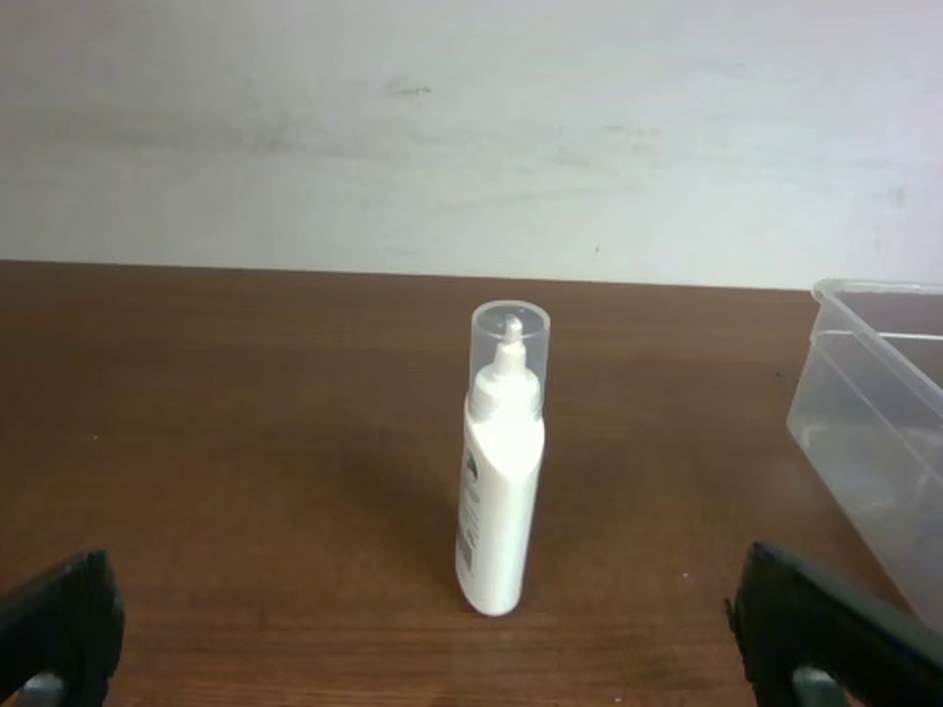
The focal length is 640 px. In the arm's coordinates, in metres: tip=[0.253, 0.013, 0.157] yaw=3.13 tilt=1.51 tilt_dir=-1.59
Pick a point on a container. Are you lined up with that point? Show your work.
Container: at (924, 423)
Where the gripper would land, going straight down: below the image
Error right in the image: about 0.229 m
Error up in the image: about 0.171 m
Image right, in the arm's axes = (cos(yaw), sin(yaw)) = (cos(3.13), sin(3.13)) = (-1.000, 0.012)
Image up, in the arm's axes = (-sin(yaw), cos(yaw)) = (-0.012, -1.000)
Move = error right * image right + error up * image up = 0.229 * (-1.000, 0.012) + 0.171 * (-0.012, -1.000) = (-0.231, -0.168) m
Goal = tip + move = (0.253, 0.013) + (-0.231, -0.168) = (0.022, -0.155) m
Distance to move = sqrt((-0.231)^2 + (-0.168)^2) = 0.286 m
Lined up (within 0.02 m)? 0.286 >= 0.02, so no
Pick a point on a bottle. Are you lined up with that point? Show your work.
Bottle: at (503, 429)
Where the gripper would land, going straight down: below the image
Error right in the image: about 0.030 m
Error up in the image: about 0.132 m
Image right, in the arm's axes = (cos(yaw), sin(yaw)) = (cos(3.13), sin(3.13)) = (-1.000, 0.012)
Image up, in the arm's axes = (-sin(yaw), cos(yaw)) = (-0.012, -1.000)
Move = error right * image right + error up * image up = 0.030 * (-1.000, 0.012) + 0.132 * (-0.012, -1.000) = (-0.032, -0.132) m
Goal = tip + move = (0.253, 0.013) + (-0.032, -0.132) = (0.221, -0.119) m
Distance to move = sqrt((-0.032)^2 + (-0.132)^2) = 0.136 m
Lined up (within 0.02 m)? 0.136 >= 0.02, so no
